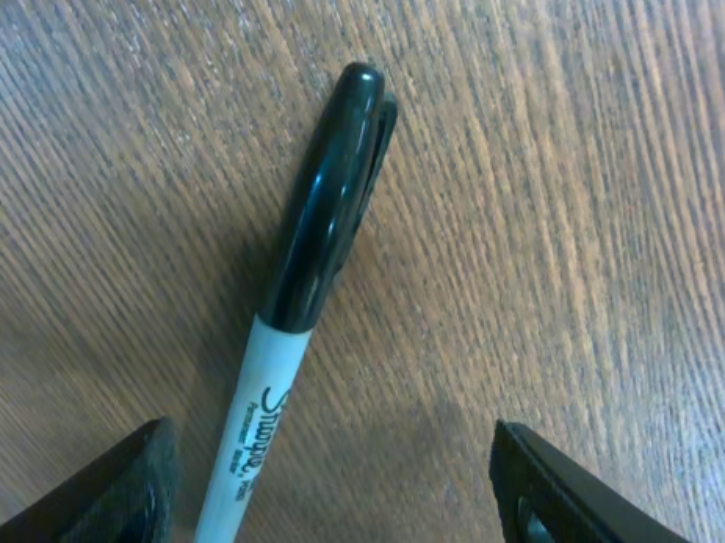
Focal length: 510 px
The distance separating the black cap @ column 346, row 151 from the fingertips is 2.1 inches.
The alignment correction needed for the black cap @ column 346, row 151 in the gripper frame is 0.1 inches right and 2.0 inches up.
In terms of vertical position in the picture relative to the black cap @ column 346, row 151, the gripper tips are further down.
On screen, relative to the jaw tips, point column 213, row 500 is lower.
